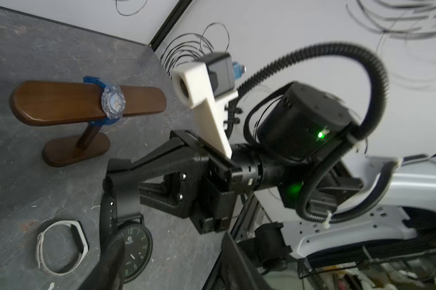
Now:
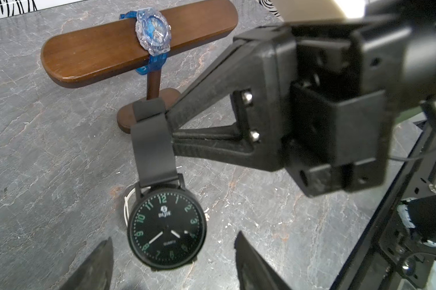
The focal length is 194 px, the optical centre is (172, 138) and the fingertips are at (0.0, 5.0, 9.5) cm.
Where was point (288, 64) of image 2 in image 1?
[204, 166]
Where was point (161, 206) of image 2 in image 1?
[128, 236]
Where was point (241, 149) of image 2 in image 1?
[170, 202]
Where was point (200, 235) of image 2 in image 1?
[146, 257]
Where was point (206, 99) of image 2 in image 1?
[162, 171]
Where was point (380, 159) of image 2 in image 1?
[229, 218]
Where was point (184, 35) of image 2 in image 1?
[132, 108]
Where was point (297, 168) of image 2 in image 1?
[197, 218]
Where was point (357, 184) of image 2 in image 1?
[220, 228]
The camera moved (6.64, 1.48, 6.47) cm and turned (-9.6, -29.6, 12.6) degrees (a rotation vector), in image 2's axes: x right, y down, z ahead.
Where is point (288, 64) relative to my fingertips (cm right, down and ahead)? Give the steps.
In image 1: (204, 166)
Lens distortion: small, but non-square pixels can throw off triangulation
Depth by eye ≈ 8.7 cm
Right of the camera ≈ 5.2 cm
Down from the camera ≈ -3.1 cm
Offset = (right, down, depth) - fingertips = (5.2, -3.1, 8.7) - (0.0, 5.0, 9.5) = (5.2, -8.1, -0.8) cm
Between the fingers? no
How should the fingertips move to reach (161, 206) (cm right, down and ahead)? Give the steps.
In image 1: (128, 236)
Lens distortion: small
Corrected for the turn = (128, 236) rotated by (9.6, 29.6, -12.6) degrees = (249, 197)
Disparity in x = 249 - 161 = 88 px
Pixels from centre = 249 - 172 = 77 px
Depth = (focal length × move right - pixels from centre × move ahead) / disparity = (194 × 6.64 - 77 × 6.47) / 88 = (1288.16 - 498.19) / 88 = 789.97 / 88 = 9.0 cm
Right of the camera ≈ -0.5 cm
Down from the camera ≈ 2.9 cm
Offset = (right, down, depth) - fingertips = (-0.5, 2.9, 9.0) - (0.0, 5.0, 9.5) = (-0.5, -2.1, -0.5) cm
Between the fingers? no
